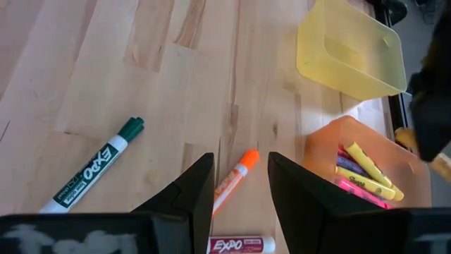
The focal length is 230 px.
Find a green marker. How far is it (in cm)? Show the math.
Location: (91, 169)
Opposite edges: (88, 162), (101, 176)
Span in pixels = sqrt((101 - 88)^2 + (176 - 162)^2) = 19 px
Actual span ≈ 1.8 cm
Depth = focal length * actual span / span in pixels = 230 * 1.8 / 19 = 21.8 cm
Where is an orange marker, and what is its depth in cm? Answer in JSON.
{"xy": [236, 176], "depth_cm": 28.3}
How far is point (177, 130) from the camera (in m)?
0.271
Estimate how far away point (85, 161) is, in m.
0.224
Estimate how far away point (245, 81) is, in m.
0.330
